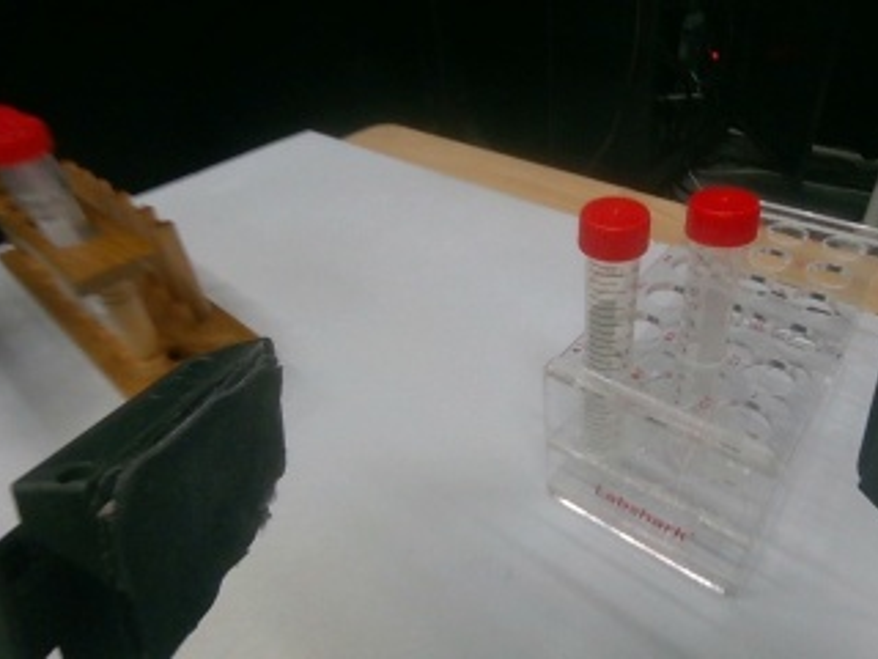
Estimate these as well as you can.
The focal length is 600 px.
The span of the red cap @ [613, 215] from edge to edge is 19 mm.
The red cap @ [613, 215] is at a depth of 171 mm.
